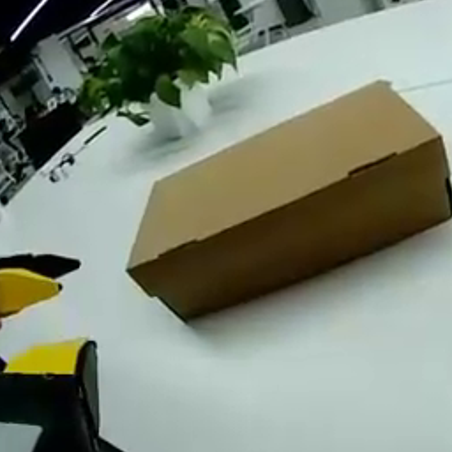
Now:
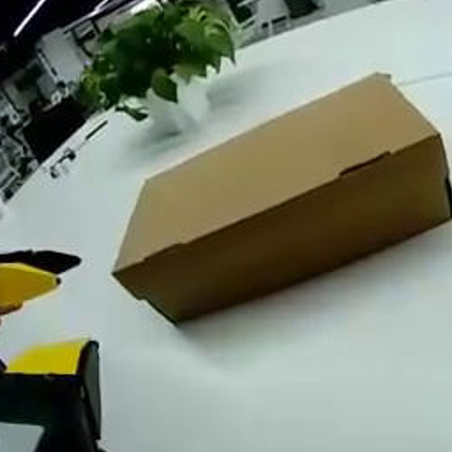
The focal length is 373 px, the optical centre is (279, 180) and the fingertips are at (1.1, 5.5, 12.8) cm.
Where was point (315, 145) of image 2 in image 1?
[322, 148]
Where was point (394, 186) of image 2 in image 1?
[397, 186]
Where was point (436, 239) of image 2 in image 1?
[434, 238]
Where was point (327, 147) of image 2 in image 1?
[334, 149]
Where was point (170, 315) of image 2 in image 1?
[180, 312]
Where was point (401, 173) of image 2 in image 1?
[404, 174]
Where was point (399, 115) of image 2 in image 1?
[402, 119]
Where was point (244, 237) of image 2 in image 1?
[245, 240]
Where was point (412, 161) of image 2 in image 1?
[414, 163]
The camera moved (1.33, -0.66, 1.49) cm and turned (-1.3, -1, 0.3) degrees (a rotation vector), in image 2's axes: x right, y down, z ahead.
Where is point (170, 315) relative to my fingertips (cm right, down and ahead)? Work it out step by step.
In image 1: (180, 312)
Lens distortion: too large to triangulate
Estimated depth ≈ 33.8 cm
Right of the camera ≈ -10.7 cm
Down from the camera ≈ 13.2 cm
From the fingertips = (right, down, depth) - fingertips = (-10.7, 13.2, 33.8) - (1.1, 5.5, 12.8) = (-11.8, 7.7, 21.0) cm
If I closed now, would that point be between the fingertips? no
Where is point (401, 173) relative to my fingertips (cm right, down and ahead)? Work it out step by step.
In image 1: (404, 174)
Lens distortion: too large to triangulate
Estimated depth ≈ 26.5 cm
Right of the camera ≈ 9.0 cm
Down from the camera ≈ -0.5 cm
From the fingertips = (right, down, depth) - fingertips = (9.0, -0.5, 26.5) - (1.1, 5.5, 12.8) = (7.9, -6.0, 13.7) cm
If I closed now, would that point be between the fingertips? no
